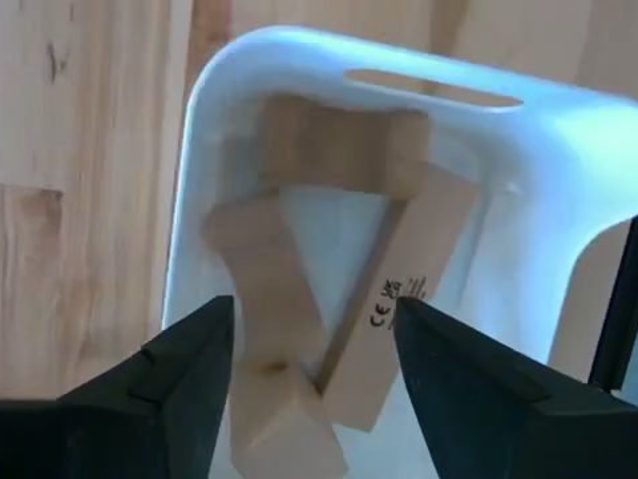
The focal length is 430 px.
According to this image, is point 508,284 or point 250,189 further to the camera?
point 508,284

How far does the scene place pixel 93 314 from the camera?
7.20 inches

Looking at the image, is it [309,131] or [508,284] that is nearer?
[309,131]

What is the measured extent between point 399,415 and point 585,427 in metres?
0.185

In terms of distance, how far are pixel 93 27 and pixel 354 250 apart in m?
0.143

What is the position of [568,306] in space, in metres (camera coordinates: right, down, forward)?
(0.131, 0.036, 0.238)

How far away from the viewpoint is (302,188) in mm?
190

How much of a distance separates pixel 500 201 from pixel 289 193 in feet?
0.329

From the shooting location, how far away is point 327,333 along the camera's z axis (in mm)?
206

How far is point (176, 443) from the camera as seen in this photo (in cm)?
5.9

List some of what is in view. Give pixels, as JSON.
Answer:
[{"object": "white tray", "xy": [598, 160]}]

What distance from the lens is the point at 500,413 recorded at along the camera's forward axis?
0.068m

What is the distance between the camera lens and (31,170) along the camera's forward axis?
166 millimetres

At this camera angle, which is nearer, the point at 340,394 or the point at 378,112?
the point at 378,112

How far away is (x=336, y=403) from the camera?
196 millimetres

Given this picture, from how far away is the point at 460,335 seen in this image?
0.279ft

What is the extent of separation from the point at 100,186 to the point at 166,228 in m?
0.032

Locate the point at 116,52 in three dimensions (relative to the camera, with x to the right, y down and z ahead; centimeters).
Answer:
(-8.1, -7.5, 16.5)
